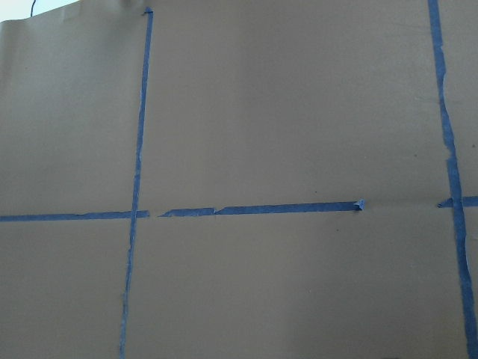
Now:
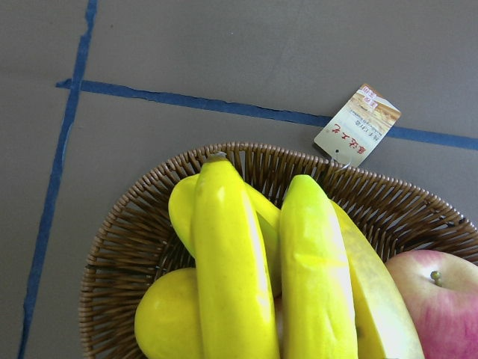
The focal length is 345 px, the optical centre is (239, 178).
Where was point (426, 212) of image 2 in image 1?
out of view
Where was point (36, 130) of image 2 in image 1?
[433, 247]
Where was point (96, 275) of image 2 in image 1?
out of view
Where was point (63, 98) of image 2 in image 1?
[448, 215]
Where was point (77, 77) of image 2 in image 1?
[456, 195]
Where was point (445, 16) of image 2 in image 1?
out of view
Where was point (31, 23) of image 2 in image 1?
[397, 158]
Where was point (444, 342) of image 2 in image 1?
out of view
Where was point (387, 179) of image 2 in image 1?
out of view
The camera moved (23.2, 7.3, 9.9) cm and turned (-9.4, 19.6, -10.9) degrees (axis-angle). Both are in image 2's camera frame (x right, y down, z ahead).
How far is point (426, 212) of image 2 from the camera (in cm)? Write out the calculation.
In image 1: out of view, so can't triangulate
Estimated depth ≈ 25.9 cm
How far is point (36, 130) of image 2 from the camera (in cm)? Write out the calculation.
In image 1: (433, 247)
Lens distortion: small
With the camera's turn undone = (433, 247) rotated by (9.4, -19.6, 10.9) degrees = (287, 205)
Shift in x = 287 - 36 = 251 px
Pixels from centre = 287 - 239 = 48 px
Depth = (focal length × move right - pixels from centre × move ahead) / shift = (345 × 23.2 - 48 × 9.9) / 251 = (8004 - 475.2) / 251 = 7528.8 / 251 = 30.0 cm
